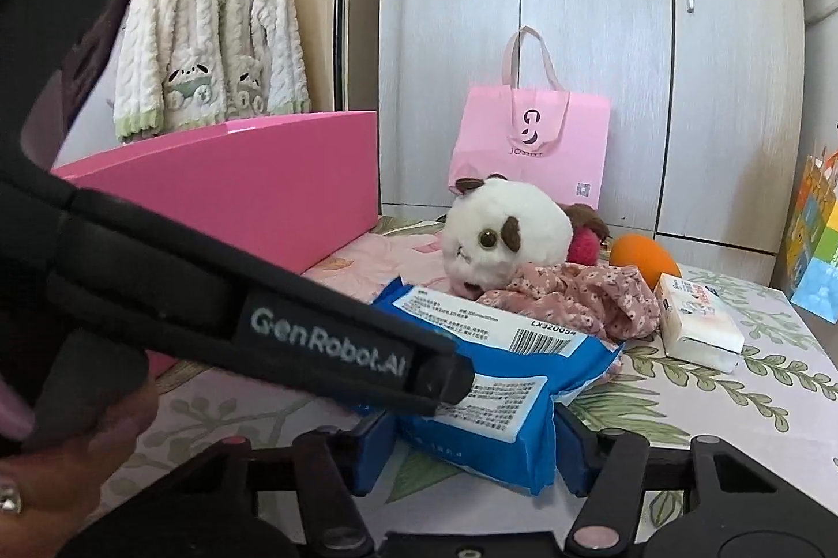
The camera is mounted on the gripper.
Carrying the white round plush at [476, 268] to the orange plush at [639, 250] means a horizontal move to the right in the frame.
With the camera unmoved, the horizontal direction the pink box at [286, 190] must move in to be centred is right.
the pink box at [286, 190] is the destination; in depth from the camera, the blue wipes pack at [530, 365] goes farther
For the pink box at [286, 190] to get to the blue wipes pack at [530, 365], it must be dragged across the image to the right.
